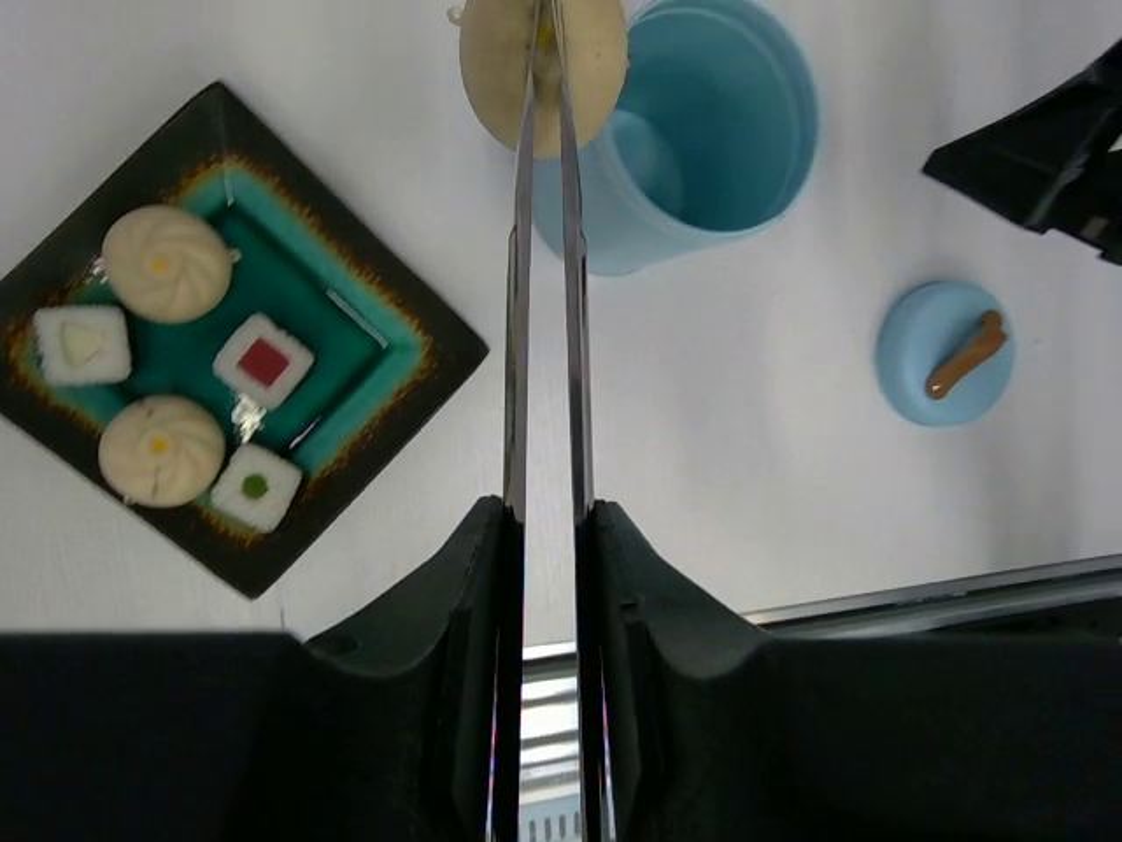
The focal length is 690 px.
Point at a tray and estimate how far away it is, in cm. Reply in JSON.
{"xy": [395, 351], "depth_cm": 40.7}
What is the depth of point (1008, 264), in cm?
52.4
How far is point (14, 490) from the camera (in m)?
0.38
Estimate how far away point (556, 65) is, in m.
0.20
